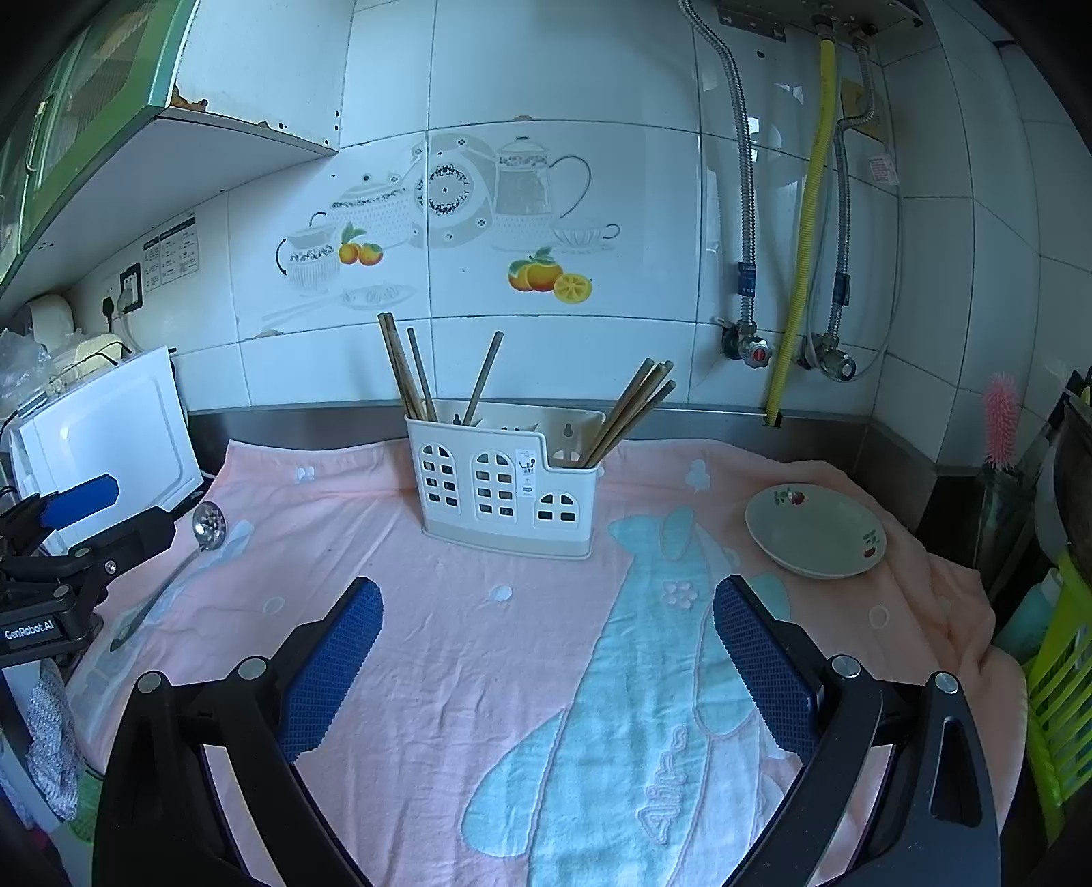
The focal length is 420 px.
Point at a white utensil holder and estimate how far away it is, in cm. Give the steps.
Location: (479, 484)
Edges: (414, 470), (595, 486)
Span in the image = sqrt((595 - 414)**2 + (486 - 470)**2) = 182 px
Real span ~ 18.8 cm
Distance = focal length * real span / span in the image = 420 * 18.8 / 182 = 43.4 cm
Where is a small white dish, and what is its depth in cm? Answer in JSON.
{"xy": [820, 534], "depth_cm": 42.7}
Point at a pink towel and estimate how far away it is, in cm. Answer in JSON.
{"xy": [486, 642], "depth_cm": 33.4}
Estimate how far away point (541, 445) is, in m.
0.377
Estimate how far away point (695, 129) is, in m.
0.362
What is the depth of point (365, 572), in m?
0.402
